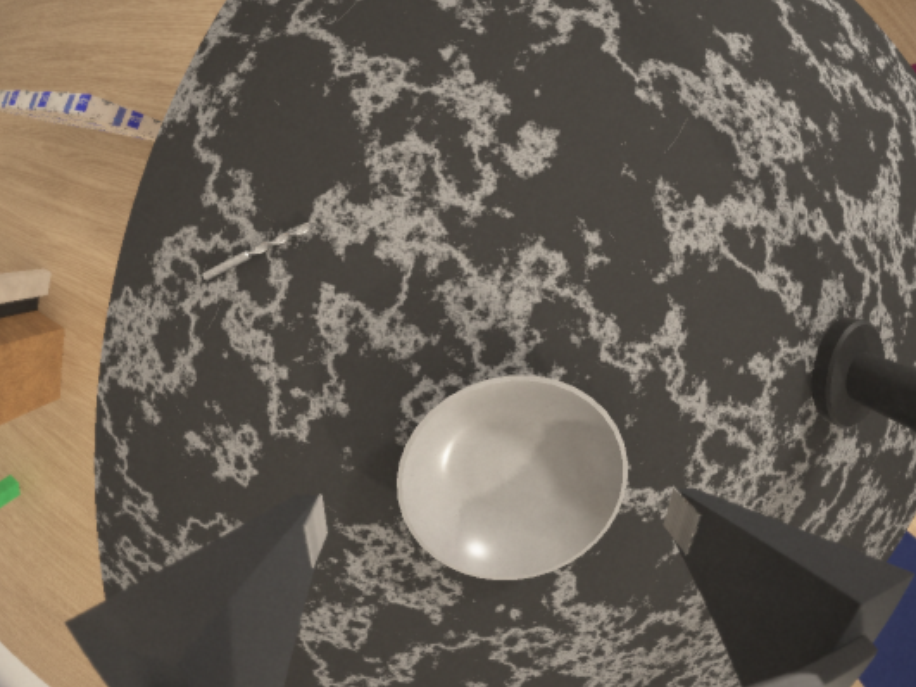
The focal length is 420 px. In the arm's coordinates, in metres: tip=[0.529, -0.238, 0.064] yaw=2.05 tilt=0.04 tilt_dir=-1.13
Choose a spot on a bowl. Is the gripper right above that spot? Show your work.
Bowl: pixel (513, 477)
Going straight down, the gripper lands at: (484, 395)
Error right in the image ≈ 0.021 m
Error up in the image ≈ -0.058 m
Image right, in the arm's axes = (cos(yaw), sin(yaw)) = (cos(2.05), sin(2.05)) = (-0.461, 0.887)
Image up, in the arm's axes = (-sin(yaw), cos(yaw)) = (-0.887, -0.461)
Move = error right * image right + error up * image up = 0.021 * (-0.461, 0.887) + (-0.058) * (-0.887, -0.461) = (0.042, 0.045) m
New position = tip + move = (0.529, -0.238) + (0.042, 0.045) = (0.571, -0.193) m
Distance to move = sqrt(0.042^2 + 0.045^2) = 0.062 m
Lined up (within 0.02 m)? 0.062 >= 0.02, so no
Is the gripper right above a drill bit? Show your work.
Drill bit: pixel (256, 251)
Going straight down, the gripper lands at: (484, 395)
Error right in the image ≈ -0.138 m
Error up in the image ≈ 0.086 m
Image right, in the arm's axes = (cos(yaw), sin(yaw)) = (cos(2.05), sin(2.05)) = (-0.461, 0.887)
Image up, in the arm's axes = (-sin(yaw), cos(yaw)) = (-0.887, -0.461)
Move = error right * image right + error up * image up = -0.138 * (-0.461, 0.887) + 0.086 * (-0.887, -0.461) = (-0.013, -0.162) m
New position = tip + move = (0.529, -0.238) + (-0.013, -0.162) = (0.516, -0.400) m
Distance to move = sqrt((-0.013)^2 + (-0.162)^2) = 0.163 m
Lined up (within 0.02 m)? 0.163 >= 0.02, so no
